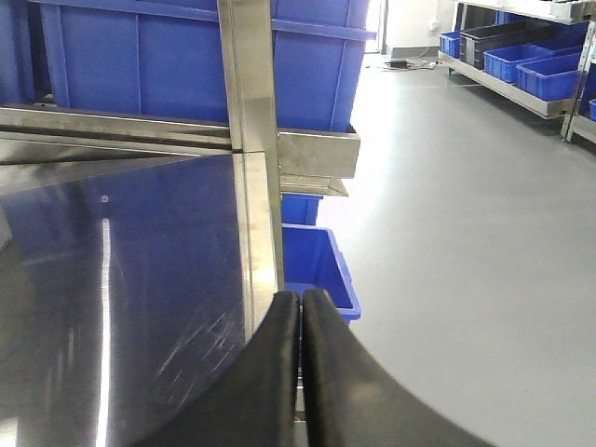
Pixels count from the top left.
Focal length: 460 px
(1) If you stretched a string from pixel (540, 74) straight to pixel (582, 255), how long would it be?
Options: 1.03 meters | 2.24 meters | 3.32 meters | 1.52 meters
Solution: 1.52 meters
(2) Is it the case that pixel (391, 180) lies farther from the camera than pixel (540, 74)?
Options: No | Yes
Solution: No
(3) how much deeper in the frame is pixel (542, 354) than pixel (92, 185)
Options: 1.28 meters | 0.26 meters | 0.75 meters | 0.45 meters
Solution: 0.75 meters
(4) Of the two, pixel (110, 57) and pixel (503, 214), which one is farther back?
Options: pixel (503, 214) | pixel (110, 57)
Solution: pixel (503, 214)
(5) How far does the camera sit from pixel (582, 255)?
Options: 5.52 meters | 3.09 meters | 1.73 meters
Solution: 1.73 meters
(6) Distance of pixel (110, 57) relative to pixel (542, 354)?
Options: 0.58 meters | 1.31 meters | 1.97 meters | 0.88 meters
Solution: 1.31 meters
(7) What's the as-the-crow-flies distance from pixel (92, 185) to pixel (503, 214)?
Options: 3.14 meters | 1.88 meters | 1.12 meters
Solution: 1.88 meters
